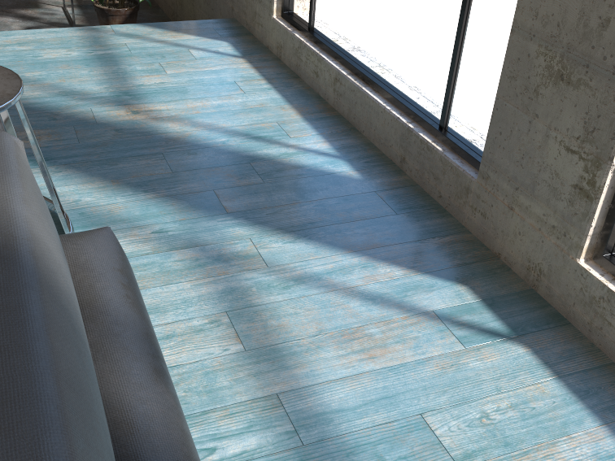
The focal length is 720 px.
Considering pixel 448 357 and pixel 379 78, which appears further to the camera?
pixel 379 78

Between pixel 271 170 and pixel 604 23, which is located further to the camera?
pixel 271 170

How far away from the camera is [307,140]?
2.82 meters

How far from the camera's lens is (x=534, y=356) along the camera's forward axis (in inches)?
71.7

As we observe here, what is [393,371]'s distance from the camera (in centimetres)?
173

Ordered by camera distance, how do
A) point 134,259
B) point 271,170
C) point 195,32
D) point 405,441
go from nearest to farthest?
point 405,441 → point 134,259 → point 271,170 → point 195,32

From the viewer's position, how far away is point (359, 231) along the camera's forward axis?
227cm

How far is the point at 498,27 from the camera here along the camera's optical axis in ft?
7.08

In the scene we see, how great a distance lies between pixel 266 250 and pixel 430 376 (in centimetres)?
65

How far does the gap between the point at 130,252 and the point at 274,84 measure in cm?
147

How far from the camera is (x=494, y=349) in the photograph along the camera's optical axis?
183 cm

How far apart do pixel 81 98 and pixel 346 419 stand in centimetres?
201

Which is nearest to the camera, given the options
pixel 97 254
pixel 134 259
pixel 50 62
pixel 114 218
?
pixel 97 254

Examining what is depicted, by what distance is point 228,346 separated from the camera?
1.76 m

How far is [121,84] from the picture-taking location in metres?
3.18

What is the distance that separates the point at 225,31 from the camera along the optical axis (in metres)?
3.93

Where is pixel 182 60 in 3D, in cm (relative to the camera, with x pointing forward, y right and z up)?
(349, -61, 82)

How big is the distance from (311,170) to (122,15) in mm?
2910

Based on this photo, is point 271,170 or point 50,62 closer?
point 271,170

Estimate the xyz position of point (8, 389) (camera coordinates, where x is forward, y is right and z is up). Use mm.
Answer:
(666, -281, -150)

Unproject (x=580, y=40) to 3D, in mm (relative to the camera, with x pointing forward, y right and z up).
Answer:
(1775, 656, 458)

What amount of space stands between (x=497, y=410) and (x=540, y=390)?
140 mm

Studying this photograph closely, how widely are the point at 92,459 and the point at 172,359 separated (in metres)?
1.05
